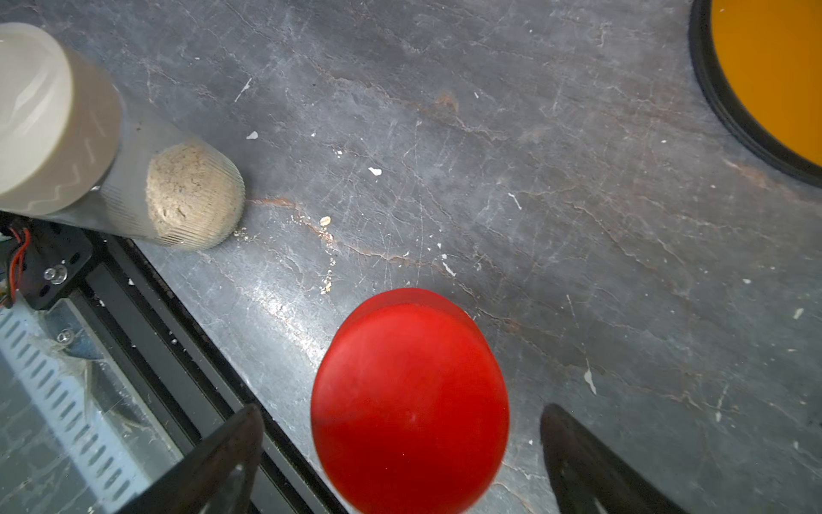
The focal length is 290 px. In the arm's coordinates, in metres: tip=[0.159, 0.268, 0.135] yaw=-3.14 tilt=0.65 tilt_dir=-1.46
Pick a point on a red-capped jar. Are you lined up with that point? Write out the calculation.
Red-capped jar: at (409, 378)
Spot straight below the gripper: (404, 419)
Error right in the picture ≈ 0.002 m
Error up in the picture ≈ 0.015 m
Picture right, in the arm's axes = (cos(yaw), sin(yaw)) = (cos(-3.14), sin(-3.14)) = (-1.000, -0.002)
Picture up, in the arm's axes = (-sin(yaw), cos(yaw)) = (0.002, -1.000)
Move = error right × picture right + error up × picture up = 0.002 × (-1.000, -0.002) + 0.015 × (0.002, -1.000) = (-0.002, -0.015) m
New position = tip + move = (0.159, 0.268) + (-0.002, -0.015) = (0.157, 0.253) m
Distance to move = √((-0.002)² + (-0.015)²) = 0.015 m
Lined up (within 0.02 m)? 0.015 < 0.02, so yes
